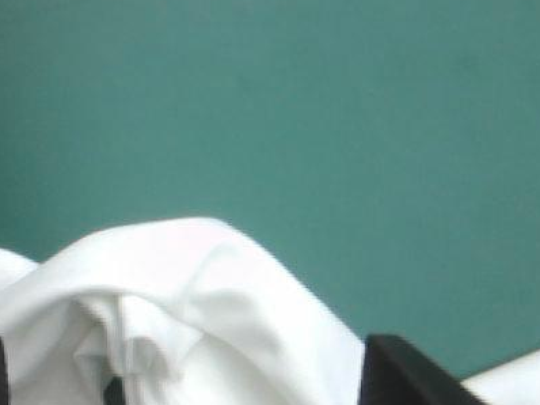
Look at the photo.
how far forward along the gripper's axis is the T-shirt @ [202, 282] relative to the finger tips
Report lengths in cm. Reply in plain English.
Counting only the direction the gripper points, the T-shirt @ [202, 282] is ahead of the jaw tips by 9.7 centimetres.

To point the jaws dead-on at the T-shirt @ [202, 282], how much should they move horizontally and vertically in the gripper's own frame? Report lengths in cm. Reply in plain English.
To center the T-shirt @ [202, 282] on the tool axis, the gripper moves 0.6 centimetres to the right and 3.0 centimetres down.

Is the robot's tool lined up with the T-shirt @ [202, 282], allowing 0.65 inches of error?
No

